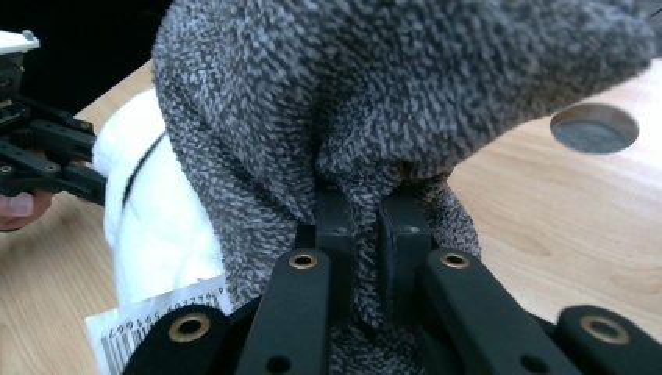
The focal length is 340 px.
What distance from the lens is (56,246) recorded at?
0.32 m

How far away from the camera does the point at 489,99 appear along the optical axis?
69mm

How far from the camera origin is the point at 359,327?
0.09 metres

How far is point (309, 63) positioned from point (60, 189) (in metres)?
0.24

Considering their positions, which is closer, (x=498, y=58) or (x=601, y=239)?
(x=498, y=58)

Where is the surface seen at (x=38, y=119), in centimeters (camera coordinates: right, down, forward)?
(-22.1, -5.1, 25.5)

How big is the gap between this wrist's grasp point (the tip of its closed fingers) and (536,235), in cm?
14.8

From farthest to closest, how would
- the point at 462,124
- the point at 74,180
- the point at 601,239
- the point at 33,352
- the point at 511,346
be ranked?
the point at 33,352 > the point at 74,180 > the point at 601,239 > the point at 462,124 > the point at 511,346

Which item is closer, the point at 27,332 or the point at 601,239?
the point at 601,239

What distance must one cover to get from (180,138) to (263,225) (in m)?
0.04

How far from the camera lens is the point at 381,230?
85 millimetres

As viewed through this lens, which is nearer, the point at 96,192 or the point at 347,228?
the point at 347,228

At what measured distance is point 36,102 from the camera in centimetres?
26.3

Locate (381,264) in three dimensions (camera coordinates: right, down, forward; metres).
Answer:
(0.013, 0.019, 0.085)

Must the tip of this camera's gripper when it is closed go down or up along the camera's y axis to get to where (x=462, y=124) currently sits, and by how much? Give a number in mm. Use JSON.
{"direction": "up", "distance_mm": 20}

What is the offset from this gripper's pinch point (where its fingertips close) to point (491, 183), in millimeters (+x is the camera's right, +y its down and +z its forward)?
(101, -9, 119)

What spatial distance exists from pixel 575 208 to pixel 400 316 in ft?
0.60

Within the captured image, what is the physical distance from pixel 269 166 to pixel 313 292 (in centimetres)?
3.8

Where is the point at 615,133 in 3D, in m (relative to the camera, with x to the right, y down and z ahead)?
(0.195, -0.037, 0.230)

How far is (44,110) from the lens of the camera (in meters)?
0.26

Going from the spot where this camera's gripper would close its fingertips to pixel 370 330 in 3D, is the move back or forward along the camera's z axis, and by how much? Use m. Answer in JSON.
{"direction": "back", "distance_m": 0.020}

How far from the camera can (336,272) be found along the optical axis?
0.256 ft

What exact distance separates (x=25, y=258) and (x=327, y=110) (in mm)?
387

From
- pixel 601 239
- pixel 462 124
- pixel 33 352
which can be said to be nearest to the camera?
pixel 462 124

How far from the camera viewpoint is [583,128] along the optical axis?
0.786ft

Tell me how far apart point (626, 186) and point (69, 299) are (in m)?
0.41

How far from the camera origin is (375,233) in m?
0.09
